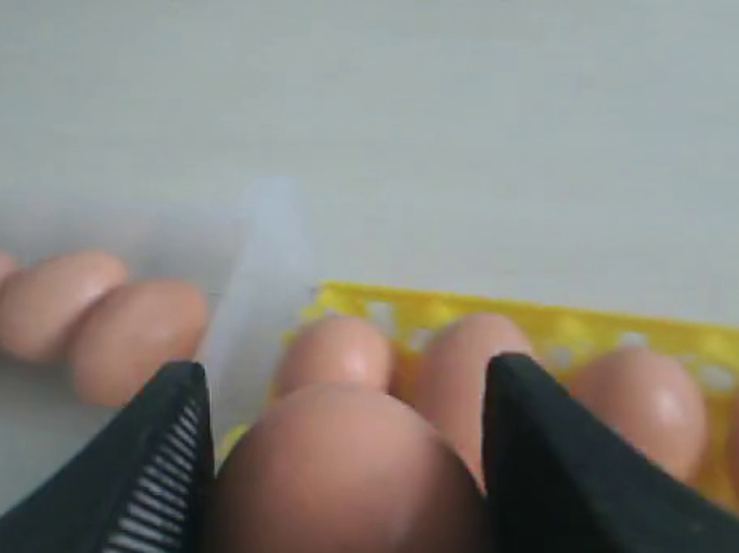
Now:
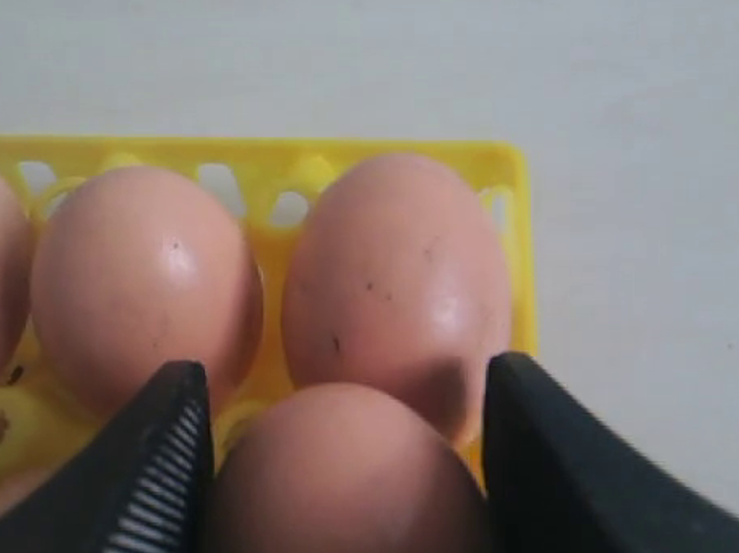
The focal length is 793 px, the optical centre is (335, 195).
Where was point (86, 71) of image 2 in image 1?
[480, 243]
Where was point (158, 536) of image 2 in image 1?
on the gripper
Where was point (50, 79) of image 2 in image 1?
[455, 247]
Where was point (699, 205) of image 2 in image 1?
out of view
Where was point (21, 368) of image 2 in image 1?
hidden
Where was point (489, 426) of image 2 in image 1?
on the gripper
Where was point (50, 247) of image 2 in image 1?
[592, 399]
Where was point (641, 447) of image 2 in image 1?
out of view
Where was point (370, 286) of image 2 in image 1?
out of view
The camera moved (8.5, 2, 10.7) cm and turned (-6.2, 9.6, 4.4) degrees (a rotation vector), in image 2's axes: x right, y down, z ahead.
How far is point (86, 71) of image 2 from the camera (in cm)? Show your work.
Same point in image 1: (480, 243)
Lens distortion: small
Without the rotation = (480, 243) rotated by (6.2, -9.6, -4.4) degrees = (345, 151)
Disparity in x = 345 - 86 = 259 px
Pixels from centre = 345 - 335 = 10 px
Depth = (focal length * move right - pixels from centre * move ahead) / disparity = (793 * 8.5 - 10 * 10.7) / 259 = (6740.5 - 107) / 259 = 6633.5 / 259 = 25.6 cm
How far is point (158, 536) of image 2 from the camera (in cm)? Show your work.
Same point in image 1: it moves with the camera, so can't triangulate
Estimated depth ~ 8.4 cm
